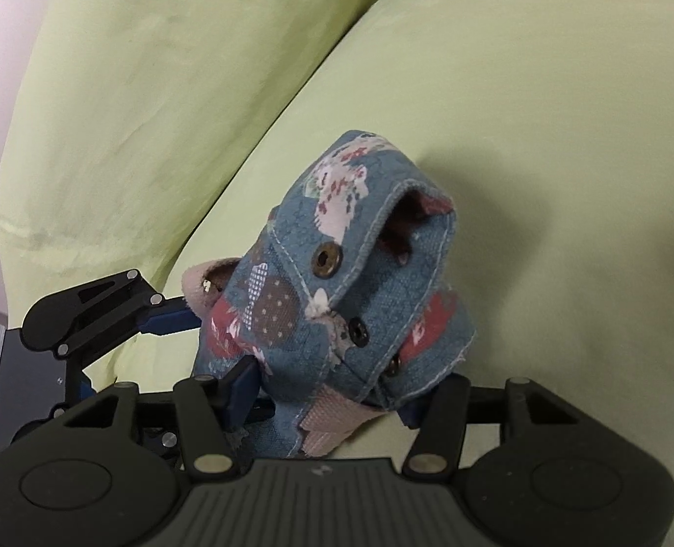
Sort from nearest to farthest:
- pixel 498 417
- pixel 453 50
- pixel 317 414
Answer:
1. pixel 498 417
2. pixel 317 414
3. pixel 453 50

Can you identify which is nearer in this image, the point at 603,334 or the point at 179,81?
the point at 603,334

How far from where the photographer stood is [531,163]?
0.569ft

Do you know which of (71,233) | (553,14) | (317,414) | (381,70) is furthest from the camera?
(71,233)

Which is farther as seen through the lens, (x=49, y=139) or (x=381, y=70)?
(x=49, y=139)

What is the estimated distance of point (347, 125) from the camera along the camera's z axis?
13.68 inches

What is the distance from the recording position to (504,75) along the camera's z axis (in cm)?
20.7

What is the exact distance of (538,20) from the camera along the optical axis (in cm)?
19.5

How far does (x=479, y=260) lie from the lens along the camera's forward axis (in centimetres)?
18.1

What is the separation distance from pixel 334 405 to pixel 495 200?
0.464ft

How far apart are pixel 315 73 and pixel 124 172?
340 millimetres

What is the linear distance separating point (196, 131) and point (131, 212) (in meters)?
0.209

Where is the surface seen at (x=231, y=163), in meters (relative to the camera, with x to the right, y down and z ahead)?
(-0.163, -0.171, 0.532)

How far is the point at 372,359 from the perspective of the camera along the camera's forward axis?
100 millimetres

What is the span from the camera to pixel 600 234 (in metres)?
0.133

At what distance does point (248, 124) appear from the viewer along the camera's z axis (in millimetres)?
486

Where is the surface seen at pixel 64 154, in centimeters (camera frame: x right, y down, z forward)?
(-44.8, -19.9, 45.6)

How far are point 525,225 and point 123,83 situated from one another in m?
0.521

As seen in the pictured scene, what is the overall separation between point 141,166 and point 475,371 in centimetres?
55.5

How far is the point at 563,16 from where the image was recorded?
17.7 centimetres

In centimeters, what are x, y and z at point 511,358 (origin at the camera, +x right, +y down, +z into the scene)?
(7.9, 3.8, 14.9)

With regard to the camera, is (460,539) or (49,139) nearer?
(460,539)

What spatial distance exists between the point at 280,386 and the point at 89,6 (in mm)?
541
